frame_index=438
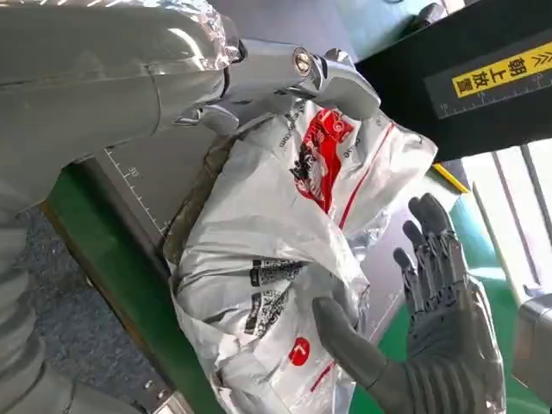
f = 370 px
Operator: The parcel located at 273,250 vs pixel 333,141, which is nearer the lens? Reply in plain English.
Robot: The parcel located at 273,250 is the nearer one.
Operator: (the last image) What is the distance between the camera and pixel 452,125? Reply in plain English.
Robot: Roughly 36.3 cm from the viewpoint.
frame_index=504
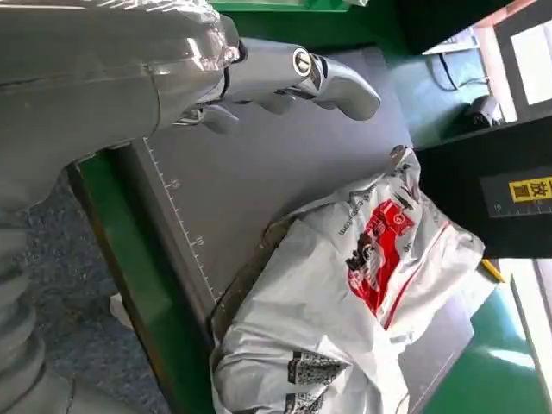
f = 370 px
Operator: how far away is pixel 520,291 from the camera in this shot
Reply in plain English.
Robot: Somewhere near 70.6 cm.
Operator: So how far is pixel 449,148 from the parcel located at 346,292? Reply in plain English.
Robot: Estimated: 21.4 cm.
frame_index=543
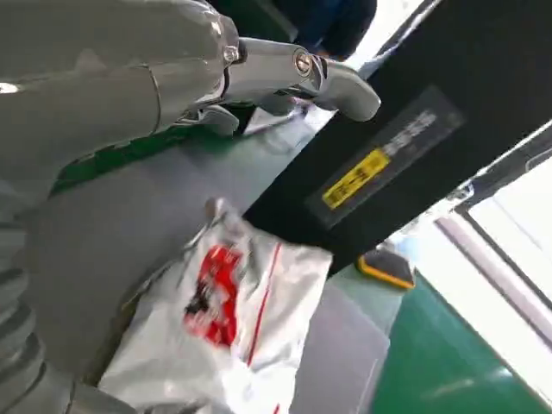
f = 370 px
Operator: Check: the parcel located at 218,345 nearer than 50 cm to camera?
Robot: yes
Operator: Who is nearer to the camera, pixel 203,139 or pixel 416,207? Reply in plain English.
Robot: Pixel 416,207, by the look of it.
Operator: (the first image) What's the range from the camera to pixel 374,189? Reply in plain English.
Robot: I'd estimate 30.9 cm.
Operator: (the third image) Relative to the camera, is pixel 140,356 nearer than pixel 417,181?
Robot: yes
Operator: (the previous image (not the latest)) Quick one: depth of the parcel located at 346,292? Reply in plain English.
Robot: Around 26.5 cm.
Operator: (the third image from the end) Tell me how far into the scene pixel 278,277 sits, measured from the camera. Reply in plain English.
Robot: 24.6 cm from the camera.
